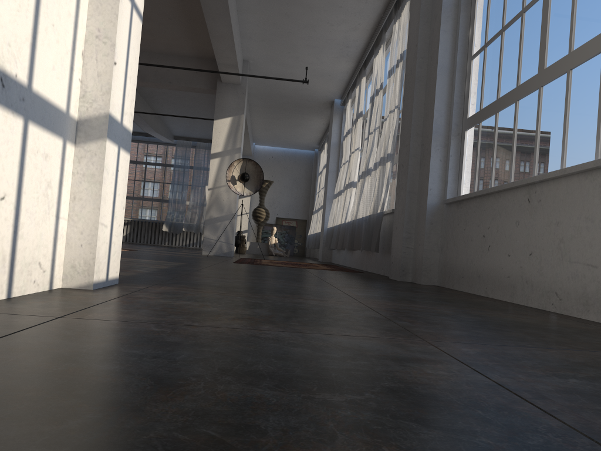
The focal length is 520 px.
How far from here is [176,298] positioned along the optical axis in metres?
2.25

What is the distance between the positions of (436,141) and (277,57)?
5877 millimetres

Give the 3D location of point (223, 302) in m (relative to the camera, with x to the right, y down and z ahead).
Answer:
(-0.43, 0.28, 2.26)

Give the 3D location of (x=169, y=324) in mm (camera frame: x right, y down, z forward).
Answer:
(-458, 262, 1558)

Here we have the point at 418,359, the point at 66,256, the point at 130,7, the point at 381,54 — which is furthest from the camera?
the point at 381,54

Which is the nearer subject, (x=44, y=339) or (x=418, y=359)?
(x=44, y=339)

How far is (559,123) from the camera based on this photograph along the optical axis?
11.4ft

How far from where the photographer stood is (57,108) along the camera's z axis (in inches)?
83.4

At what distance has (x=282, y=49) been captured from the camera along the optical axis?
973cm

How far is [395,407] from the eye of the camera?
0.88 metres

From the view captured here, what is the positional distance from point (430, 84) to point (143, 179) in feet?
50.5

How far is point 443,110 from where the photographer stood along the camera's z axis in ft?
17.5

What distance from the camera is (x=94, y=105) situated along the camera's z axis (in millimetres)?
2342

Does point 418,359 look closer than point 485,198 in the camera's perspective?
Yes

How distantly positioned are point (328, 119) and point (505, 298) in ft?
37.9

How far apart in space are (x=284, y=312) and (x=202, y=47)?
29.9ft

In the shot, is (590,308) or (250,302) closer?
(250,302)

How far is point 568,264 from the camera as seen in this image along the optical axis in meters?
3.04

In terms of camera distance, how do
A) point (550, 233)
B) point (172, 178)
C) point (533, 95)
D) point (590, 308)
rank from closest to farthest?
point (590, 308), point (550, 233), point (533, 95), point (172, 178)

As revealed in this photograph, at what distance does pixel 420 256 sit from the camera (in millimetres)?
5371

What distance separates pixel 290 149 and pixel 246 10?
11240 millimetres

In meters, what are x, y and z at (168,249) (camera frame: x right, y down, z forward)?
(-3.60, 0.30, 12.17)

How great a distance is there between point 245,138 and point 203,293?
13.7m
